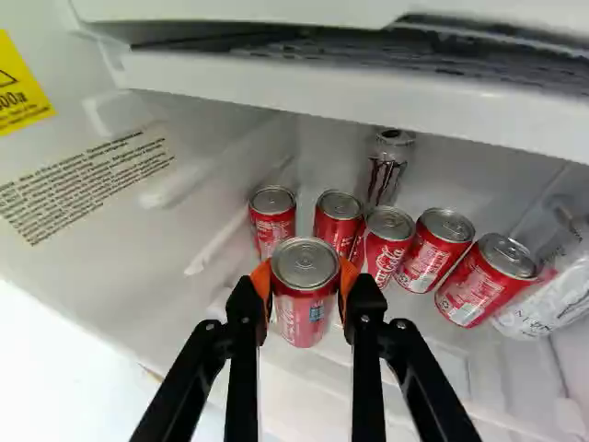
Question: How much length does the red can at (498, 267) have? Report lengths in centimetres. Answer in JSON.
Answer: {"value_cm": 10.5}

